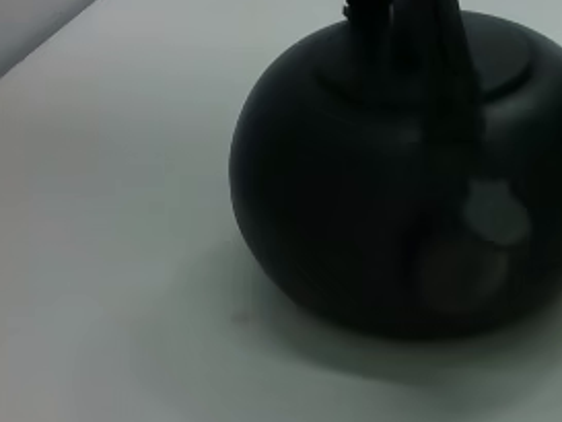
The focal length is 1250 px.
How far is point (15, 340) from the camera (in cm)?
43.9
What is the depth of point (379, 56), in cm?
39.6
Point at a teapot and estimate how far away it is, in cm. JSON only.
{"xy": [425, 155], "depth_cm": 36.6}
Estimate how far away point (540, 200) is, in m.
0.375
